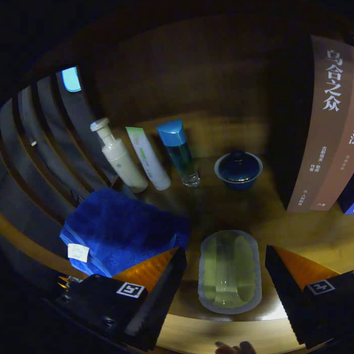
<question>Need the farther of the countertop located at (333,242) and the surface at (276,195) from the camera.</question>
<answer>The surface at (276,195).</answer>
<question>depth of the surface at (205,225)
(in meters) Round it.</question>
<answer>That's 0.23 m.</answer>
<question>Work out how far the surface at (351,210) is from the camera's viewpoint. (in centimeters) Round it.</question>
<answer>About 13 cm.</answer>
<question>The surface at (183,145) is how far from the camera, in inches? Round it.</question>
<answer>9 in from the camera.</answer>
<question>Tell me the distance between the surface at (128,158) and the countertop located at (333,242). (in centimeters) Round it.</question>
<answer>36 cm or so.</answer>
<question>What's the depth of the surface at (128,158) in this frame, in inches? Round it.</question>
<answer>The surface at (128,158) sits about 11 in away.</answer>
